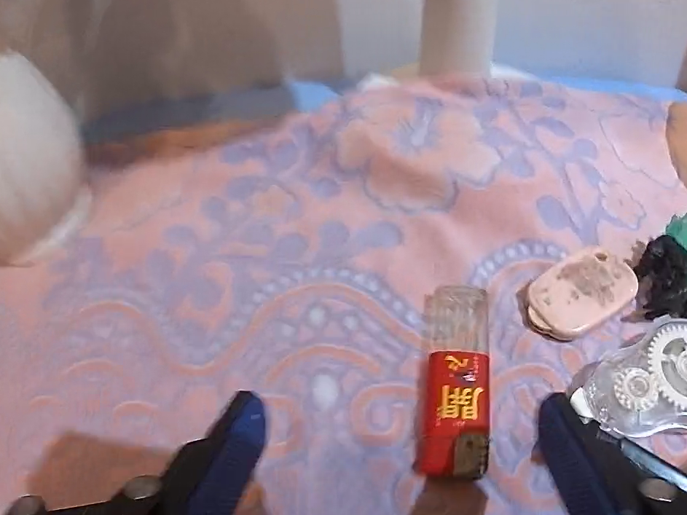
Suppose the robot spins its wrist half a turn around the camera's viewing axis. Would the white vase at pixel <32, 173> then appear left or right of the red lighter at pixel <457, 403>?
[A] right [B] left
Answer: A
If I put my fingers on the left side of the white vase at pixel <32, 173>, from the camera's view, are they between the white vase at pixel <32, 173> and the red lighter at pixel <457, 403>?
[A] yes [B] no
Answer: B
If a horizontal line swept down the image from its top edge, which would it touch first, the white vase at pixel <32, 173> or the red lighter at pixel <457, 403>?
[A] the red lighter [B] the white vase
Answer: B
